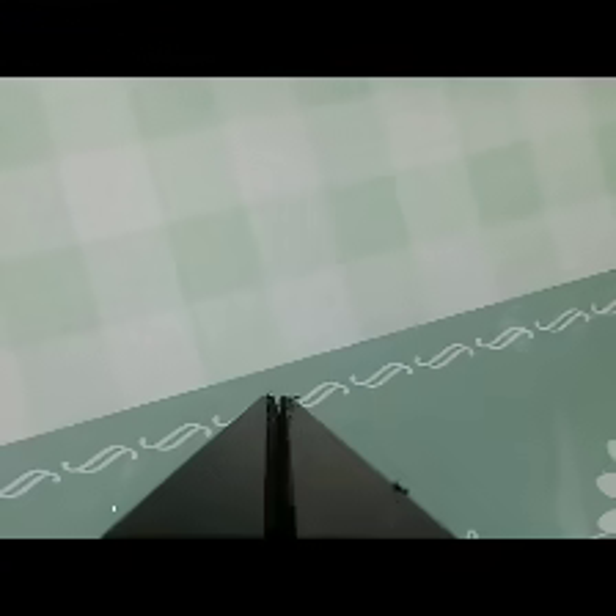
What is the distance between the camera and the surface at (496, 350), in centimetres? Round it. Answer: 34 cm
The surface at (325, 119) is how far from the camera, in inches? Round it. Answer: 13 in
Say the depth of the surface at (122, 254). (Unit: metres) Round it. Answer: 0.30 m
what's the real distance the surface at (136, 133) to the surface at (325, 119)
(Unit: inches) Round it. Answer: 4 in
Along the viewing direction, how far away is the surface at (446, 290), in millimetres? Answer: 337 mm
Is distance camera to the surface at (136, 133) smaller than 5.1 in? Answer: No
